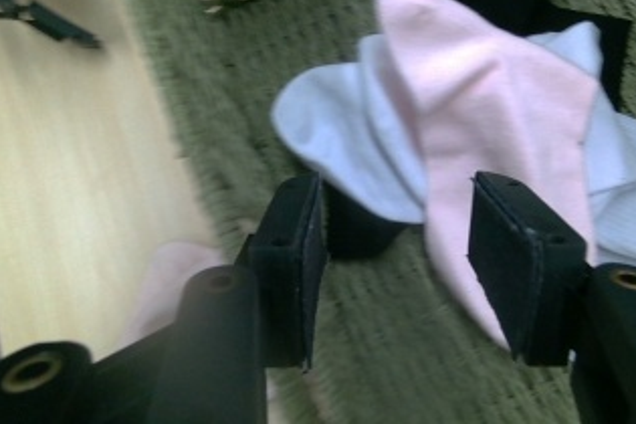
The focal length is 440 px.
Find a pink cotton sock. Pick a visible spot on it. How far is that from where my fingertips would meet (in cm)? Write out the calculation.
Where the fingertips would meet: pixel (393, 206), depth ≈ 11.2 cm
Pink cotton sock: pixel (499, 97), depth ≈ 17.4 cm
Ahead = object depth - fingertip depth = 17.4 - 11.2 = 6.2 cm
Right of the fingertips ≈ 4.7 cm
Down from the fingertips ≈ -3.9 cm
Total distance = sqrt(ahead^2 + right^2 + down^2) = sqrt(6.2^2 + 4.7^2 + (-3.9)^2) = 8.7 cm
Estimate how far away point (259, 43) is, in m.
0.264
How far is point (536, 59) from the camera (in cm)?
17.5
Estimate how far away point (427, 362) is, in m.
0.216
